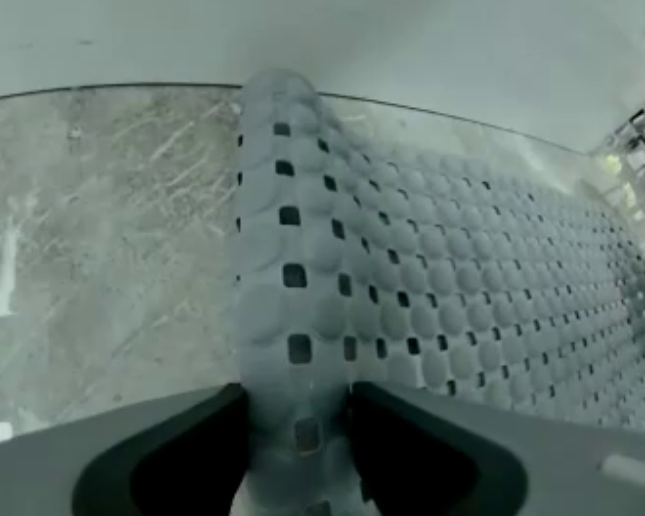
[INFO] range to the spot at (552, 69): 10.7 in
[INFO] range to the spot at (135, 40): 5.9 in
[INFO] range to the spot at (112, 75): 6.4 in
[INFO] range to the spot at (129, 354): 4.7 in
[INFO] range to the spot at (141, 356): 4.8 in
